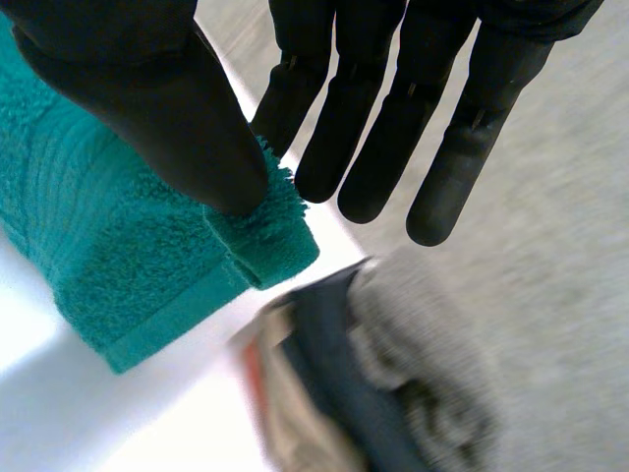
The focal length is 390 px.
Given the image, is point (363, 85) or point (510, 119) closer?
point (363, 85)

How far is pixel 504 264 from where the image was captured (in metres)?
0.651

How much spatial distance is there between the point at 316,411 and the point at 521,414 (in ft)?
1.939

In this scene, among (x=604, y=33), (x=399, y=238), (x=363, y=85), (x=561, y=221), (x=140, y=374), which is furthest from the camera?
(x=399, y=238)

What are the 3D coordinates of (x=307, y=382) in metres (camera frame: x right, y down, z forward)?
(-0.003, 0.124, 0.321)

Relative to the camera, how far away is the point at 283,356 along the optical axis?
1.076 feet

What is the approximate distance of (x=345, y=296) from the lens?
324mm

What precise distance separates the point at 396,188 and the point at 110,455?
55.9 cm

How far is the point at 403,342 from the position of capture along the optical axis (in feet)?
0.939

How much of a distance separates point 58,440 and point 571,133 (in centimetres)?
68.7

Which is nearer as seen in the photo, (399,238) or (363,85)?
(363,85)

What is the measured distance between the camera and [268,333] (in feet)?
1.102

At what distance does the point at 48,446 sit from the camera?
0.254 m

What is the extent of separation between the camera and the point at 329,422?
321 millimetres

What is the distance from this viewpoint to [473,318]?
0.702 m

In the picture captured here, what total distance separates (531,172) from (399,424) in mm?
472

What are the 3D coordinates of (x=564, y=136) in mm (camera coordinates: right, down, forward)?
(371, -141, 561)

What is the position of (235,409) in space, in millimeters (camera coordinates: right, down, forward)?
(-72, 169, 368)

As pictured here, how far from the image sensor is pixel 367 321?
0.999 ft

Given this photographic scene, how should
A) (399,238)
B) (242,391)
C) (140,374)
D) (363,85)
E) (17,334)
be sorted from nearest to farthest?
(363,85)
(17,334)
(140,374)
(242,391)
(399,238)

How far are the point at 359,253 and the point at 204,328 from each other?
40.9 cm

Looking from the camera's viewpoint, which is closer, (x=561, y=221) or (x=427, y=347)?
(x=427, y=347)

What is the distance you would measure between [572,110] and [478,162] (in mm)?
559
